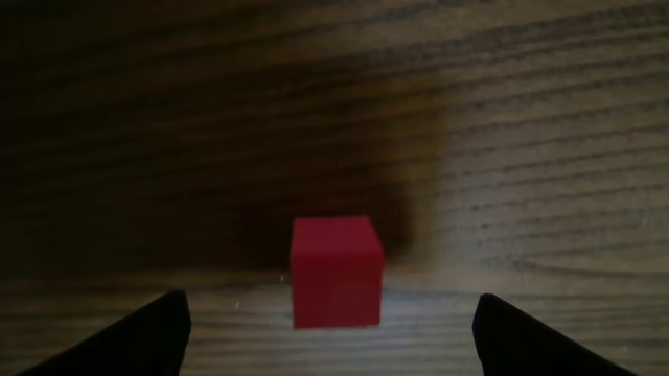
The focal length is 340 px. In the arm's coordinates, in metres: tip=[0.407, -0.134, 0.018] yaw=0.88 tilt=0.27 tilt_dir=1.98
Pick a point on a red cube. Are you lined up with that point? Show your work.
Red cube: pixel (335, 273)
Spot straight below the gripper: (327, 314)
Error right in the picture ≈ 0.003 m
Error up in the picture ≈ 0.013 m
Picture right, in the arm's axes = (cos(yaw), sin(yaw)) = (cos(0.88), sin(0.88)) = (0.637, 0.771)
Picture up, in the arm's axes = (-sin(yaw), cos(yaw)) = (-0.771, 0.637)
Move = error right * picture right + error up * picture up = 0.003 * (0.637, 0.771) + 0.013 * (-0.771, 0.637) = (-0.008, 0.011) m
Target = tip + move = (0.407, -0.134) + (-0.008, 0.011) = (0.399, -0.123) m
Length of the move = sqrt((-0.008)^2 + 0.011^2) = 0.014 m
Lined up (within 0.02 m)? 0.014 < 0.02, so yes
